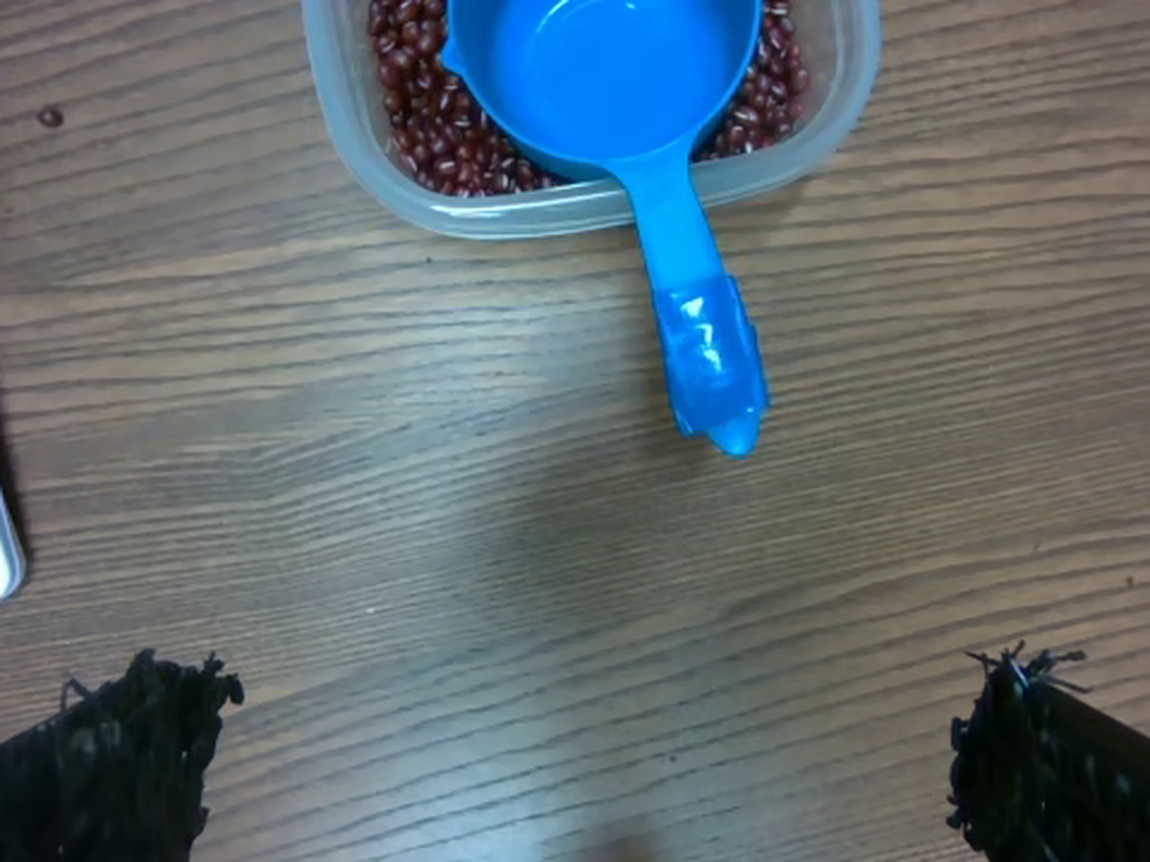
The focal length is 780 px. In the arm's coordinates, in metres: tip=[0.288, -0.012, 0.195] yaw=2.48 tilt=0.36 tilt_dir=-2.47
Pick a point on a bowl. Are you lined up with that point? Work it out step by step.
Bowl: at (576, 207)
Where the gripper would land: (554, 479)
Offset right in the picture: about 0.004 m
Offset up in the picture: about 0.087 m
Picture right, in the arm's axes = (cos(yaw), sin(yaw)) = (cos(2.48), sin(2.48)) = (-0.789, 0.614)
Picture up, in the arm's axes = (-sin(yaw), cos(yaw)) = (-0.614, -0.789)
Move = offset right * picture right + offset up * picture up = 0.004 * (-0.789, 0.614) + 0.087 * (-0.614, -0.789) = (-0.057, -0.066) m
Target = tip + move = (0.288, -0.012) + (-0.057, -0.066) = (0.231, -0.078) m
Length of the move = sqrt((-0.057)^2 + (-0.066)^2) = 0.087 m
Lined up (within 0.02 m)? 0.087 >= 0.02, so no
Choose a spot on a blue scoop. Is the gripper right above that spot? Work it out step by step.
Blue scoop: at (602, 75)
Where the gripper would land: (554, 479)
Offset right in the picture: about 0.014 m
Offset up in the picture: about 0.138 m
Picture right, in the arm's axes = (cos(yaw), sin(yaw)) = (cos(2.48), sin(2.48)) = (-0.789, 0.614)
Picture up, in the arm's axes = (-sin(yaw), cos(yaw)) = (-0.614, -0.789)
Move = offset right * picture right + offset up * picture up = 0.014 * (-0.789, 0.614) + 0.138 * (-0.614, -0.789) = (-0.096, -0.100) m
Target = tip + move = (0.288, -0.012) + (-0.096, -0.100) = (0.192, -0.112) m
Length of the move = sqrt((-0.096)^2 + (-0.100)^2) = 0.139 m
Lined up (within 0.02 m)? 0.139 >= 0.02, so no
